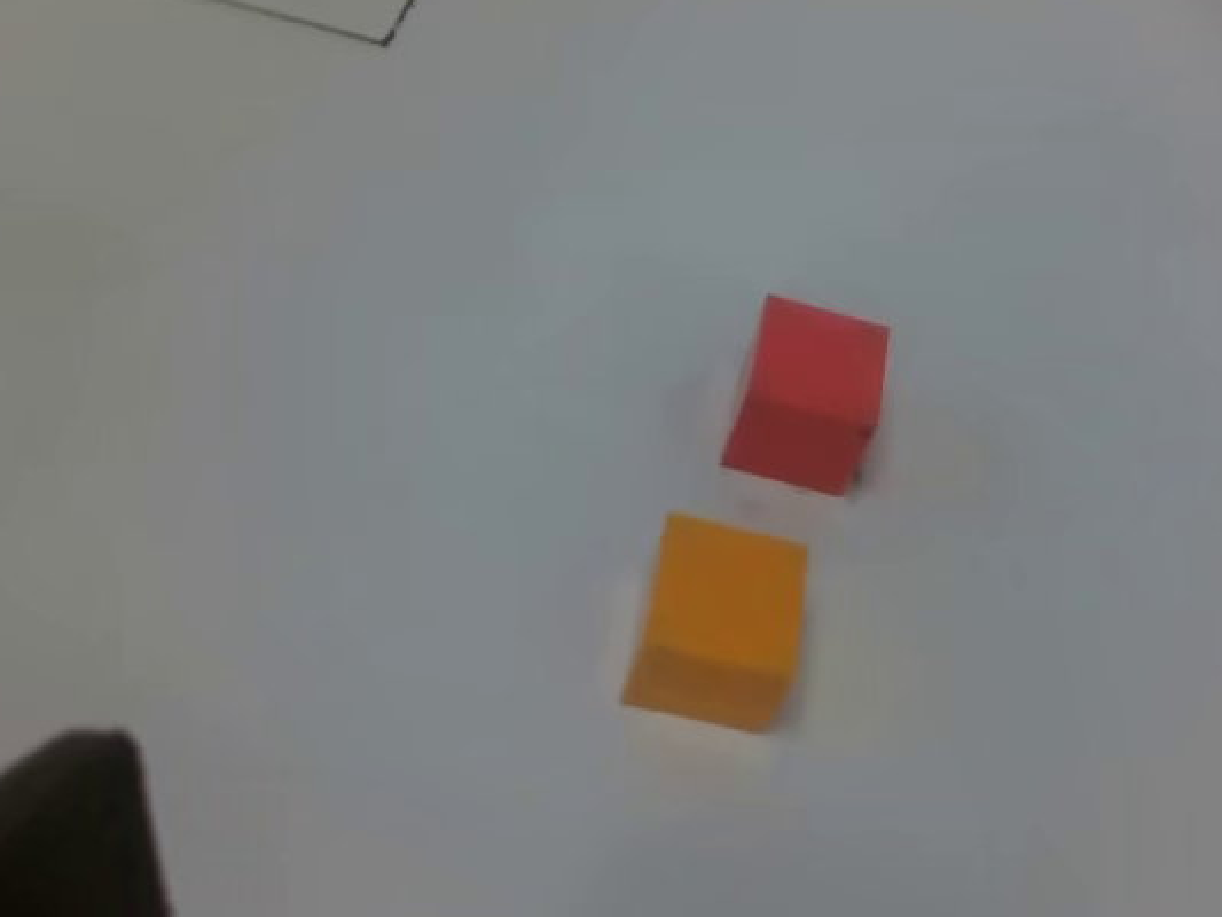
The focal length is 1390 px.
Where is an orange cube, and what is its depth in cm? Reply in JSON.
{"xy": [718, 620], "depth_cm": 35.6}
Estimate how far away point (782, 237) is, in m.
0.502
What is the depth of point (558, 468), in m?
0.422
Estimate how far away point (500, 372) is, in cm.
44.0
